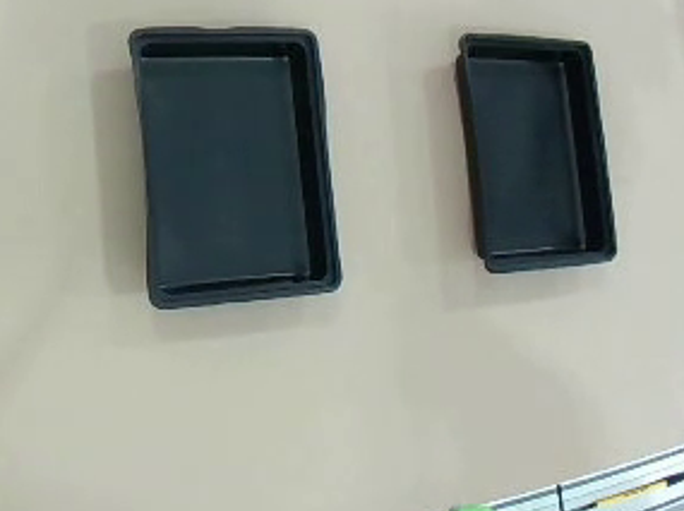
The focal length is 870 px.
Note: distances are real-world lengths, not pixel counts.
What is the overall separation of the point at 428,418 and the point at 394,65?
10.95 inches

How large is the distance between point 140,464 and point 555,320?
36.8 cm

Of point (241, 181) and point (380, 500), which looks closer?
point (241, 181)

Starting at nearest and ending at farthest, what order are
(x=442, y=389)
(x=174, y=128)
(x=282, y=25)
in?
(x=174, y=128), (x=282, y=25), (x=442, y=389)

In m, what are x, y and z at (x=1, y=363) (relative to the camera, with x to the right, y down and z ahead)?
(-0.225, 0.072, 0.539)

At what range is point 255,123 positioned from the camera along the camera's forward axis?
619mm

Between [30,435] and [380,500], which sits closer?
[30,435]

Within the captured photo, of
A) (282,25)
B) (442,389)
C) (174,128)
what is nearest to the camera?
(174,128)

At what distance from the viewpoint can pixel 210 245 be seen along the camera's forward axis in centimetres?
60.2

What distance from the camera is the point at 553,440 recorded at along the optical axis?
72.4 cm

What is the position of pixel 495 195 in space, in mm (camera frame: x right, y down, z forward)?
(128, -49, 706)

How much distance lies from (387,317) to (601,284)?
21.8 centimetres

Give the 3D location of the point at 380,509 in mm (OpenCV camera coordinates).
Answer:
(33, 197, 653)

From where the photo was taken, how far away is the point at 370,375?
653mm

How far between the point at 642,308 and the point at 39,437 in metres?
0.537

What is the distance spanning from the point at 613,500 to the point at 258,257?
1.815ft

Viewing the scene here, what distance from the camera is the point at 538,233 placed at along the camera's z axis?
2.373 ft

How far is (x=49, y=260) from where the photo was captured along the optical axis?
555mm

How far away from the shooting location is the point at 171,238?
590 mm

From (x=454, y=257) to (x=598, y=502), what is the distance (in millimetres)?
406

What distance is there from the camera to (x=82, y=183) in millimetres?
567

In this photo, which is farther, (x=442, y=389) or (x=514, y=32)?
(x=514, y=32)

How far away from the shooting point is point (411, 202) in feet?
2.207
